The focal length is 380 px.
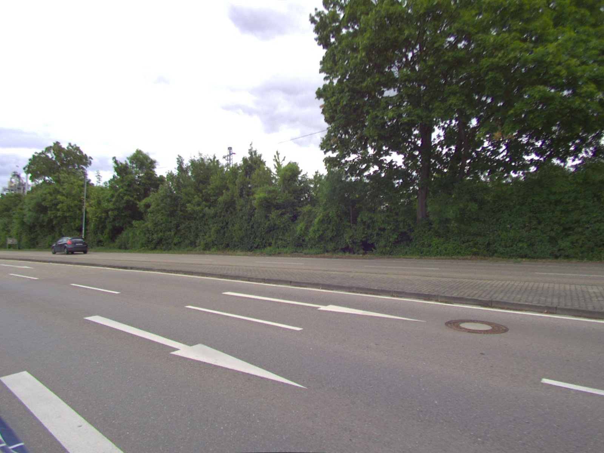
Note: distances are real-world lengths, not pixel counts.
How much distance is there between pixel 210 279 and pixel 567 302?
8958 millimetres

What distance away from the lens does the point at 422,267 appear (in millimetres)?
14786

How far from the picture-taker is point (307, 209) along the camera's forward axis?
2333 cm

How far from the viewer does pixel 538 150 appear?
61.1 ft

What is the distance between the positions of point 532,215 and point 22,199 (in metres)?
53.8

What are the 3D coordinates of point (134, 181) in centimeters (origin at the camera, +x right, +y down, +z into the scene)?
(-1650, -429, 3625)

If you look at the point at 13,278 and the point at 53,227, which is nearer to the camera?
the point at 13,278

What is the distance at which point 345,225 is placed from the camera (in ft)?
72.2

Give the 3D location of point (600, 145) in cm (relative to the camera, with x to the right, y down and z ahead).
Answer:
(1504, -394, 1971)

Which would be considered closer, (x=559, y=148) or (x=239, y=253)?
(x=559, y=148)

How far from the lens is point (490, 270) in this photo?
13.2 metres

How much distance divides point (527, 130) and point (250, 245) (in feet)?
54.4

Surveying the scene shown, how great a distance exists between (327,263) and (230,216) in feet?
36.1

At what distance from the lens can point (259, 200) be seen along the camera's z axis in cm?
2920

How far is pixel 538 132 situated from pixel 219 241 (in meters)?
19.9

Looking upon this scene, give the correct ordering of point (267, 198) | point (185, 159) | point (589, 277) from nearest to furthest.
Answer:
point (589, 277)
point (267, 198)
point (185, 159)

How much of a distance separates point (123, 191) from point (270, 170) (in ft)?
54.6

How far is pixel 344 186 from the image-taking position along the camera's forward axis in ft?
69.0

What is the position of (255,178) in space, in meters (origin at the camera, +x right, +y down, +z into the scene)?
(-3.32, -3.32, 26.56)

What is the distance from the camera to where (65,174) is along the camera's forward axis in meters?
45.2

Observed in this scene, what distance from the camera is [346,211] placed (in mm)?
22805

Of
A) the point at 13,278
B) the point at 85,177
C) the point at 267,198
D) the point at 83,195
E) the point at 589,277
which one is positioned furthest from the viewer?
the point at 85,177
